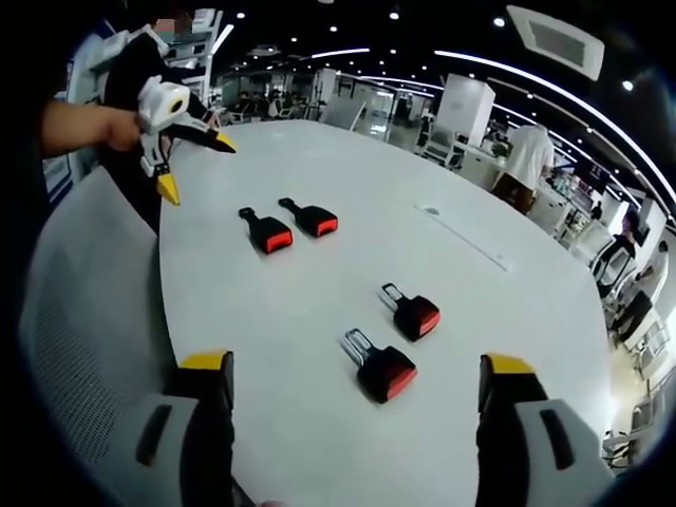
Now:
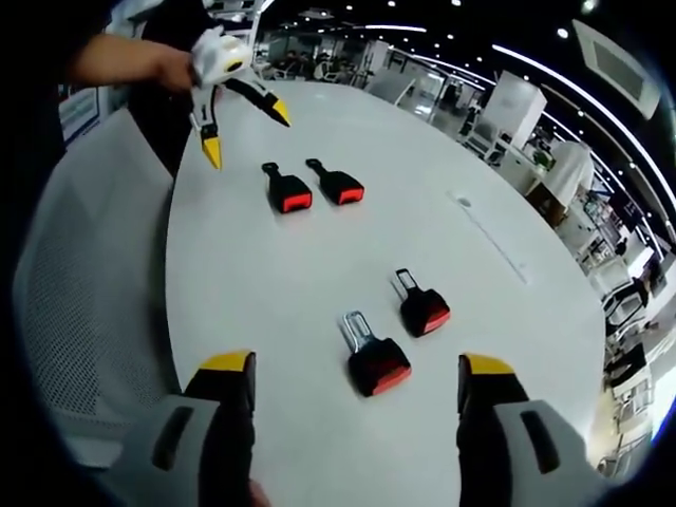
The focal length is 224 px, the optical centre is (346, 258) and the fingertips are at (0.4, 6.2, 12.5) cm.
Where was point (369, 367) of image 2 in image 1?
[380, 375]
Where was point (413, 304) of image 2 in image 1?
[404, 313]
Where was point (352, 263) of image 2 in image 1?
[340, 287]
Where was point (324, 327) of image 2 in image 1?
[327, 348]
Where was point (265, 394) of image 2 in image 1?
[279, 414]
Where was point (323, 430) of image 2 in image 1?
[347, 441]
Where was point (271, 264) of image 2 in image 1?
[266, 301]
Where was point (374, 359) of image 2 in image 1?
[380, 367]
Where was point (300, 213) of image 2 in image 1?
[283, 251]
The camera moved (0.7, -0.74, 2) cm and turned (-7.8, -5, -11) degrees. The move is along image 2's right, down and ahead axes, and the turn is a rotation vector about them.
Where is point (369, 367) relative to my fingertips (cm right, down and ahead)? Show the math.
Same point in image 1: (380, 375)
Lens distortion: too large to triangulate
Estimated depth: about 18.2 cm
Right of the camera: about 2.1 cm
Down from the camera: about 9.7 cm
From the fingertips = (right, down, depth) - fingertips = (2.1, 9.7, 18.2) - (0.4, 6.2, 12.5) = (1.7, 3.5, 5.7) cm
Would closing now pinch that exact spot? no
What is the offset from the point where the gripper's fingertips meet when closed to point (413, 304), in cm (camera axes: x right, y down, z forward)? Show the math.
Same point in image 1: (404, 313)
Lens distortion: too large to triangulate
Estimated depth: about 23.8 cm
Right of the camera: about 7.5 cm
Down from the camera: about 5.1 cm
From the fingertips = (right, down, depth) - fingertips = (7.5, 5.1, 23.8) - (0.4, 6.2, 12.5) = (7.1, -1.1, 11.3) cm
Would closing now pinch that exact spot? no
